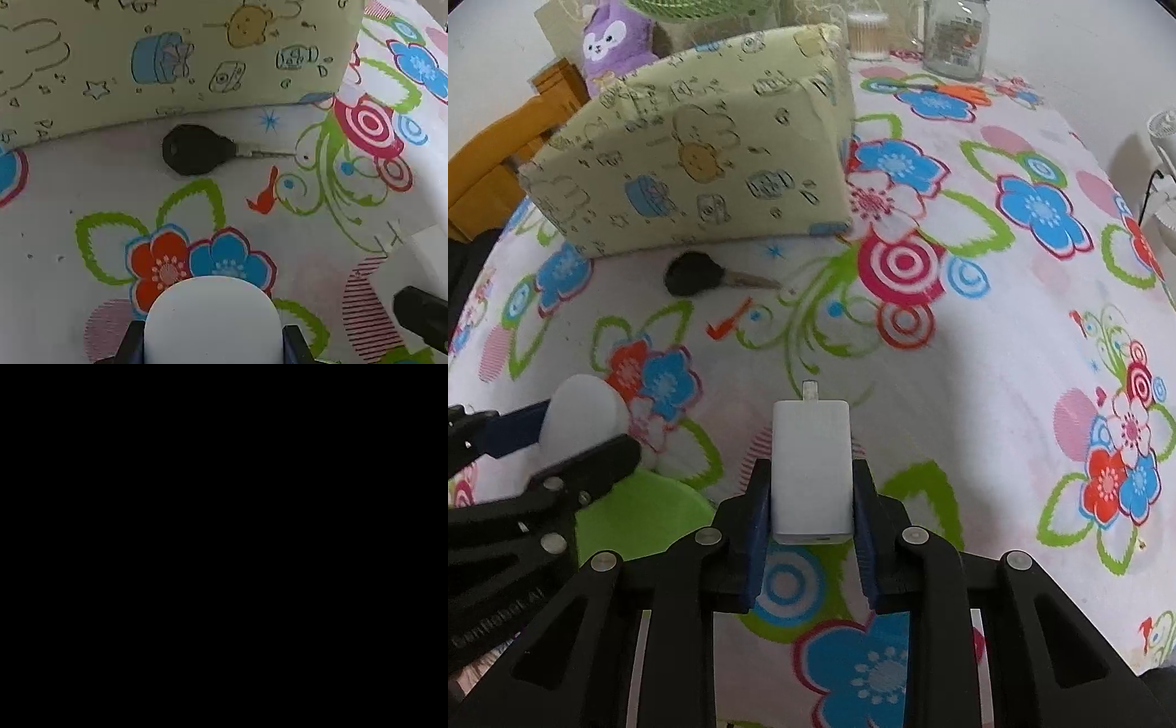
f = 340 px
1. What's the distance between the bench at (53, 243) and the pale green storage box at (151, 20)? Answer in centimeters.
11.4 centimeters
2. Relative to the camera, is the black-headed key at (200, 149) nearer than the surface at (74, 72)?
no
3. From this vantage point, how far off is the bench at (53, 243)? Answer in centimeters.
15.1 centimeters
4. Straight-line distance, the surface at (295, 286) to the surface at (117, 219)? Answer in centimeters.
9.3 centimeters
5. Estimate the distance between the camera and the surface at (356, 136). Answer in centimeters.
21.1 centimeters
6. What's the depth of the surface at (117, 219) in this frame? Answer in centimeters.
16.2 centimeters
